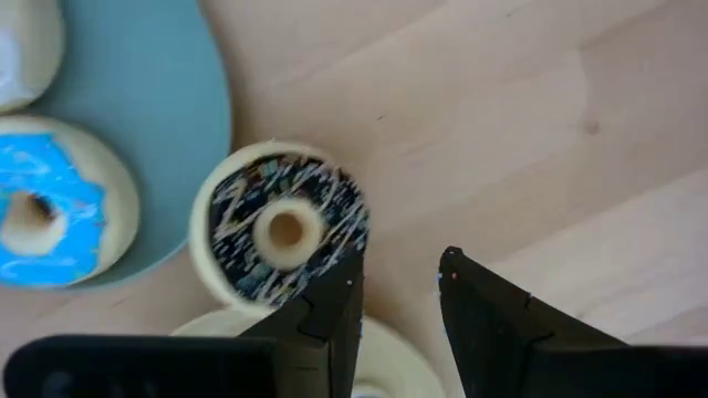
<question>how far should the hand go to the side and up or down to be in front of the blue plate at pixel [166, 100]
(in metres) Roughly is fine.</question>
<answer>0.10 to the left, then 0.04 up</answer>
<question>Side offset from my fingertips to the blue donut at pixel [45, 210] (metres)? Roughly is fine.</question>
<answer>0.16 to the left</answer>
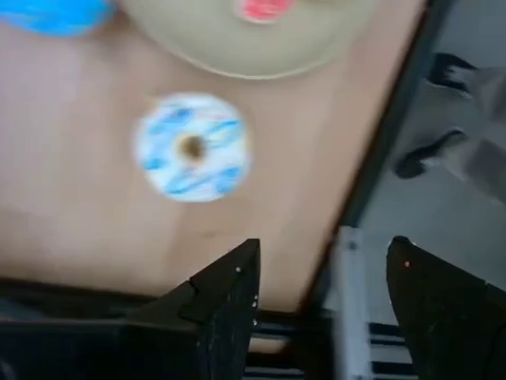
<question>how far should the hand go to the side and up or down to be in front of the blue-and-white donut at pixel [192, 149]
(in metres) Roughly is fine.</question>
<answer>0.08 to the left, then 0.00 up</answer>
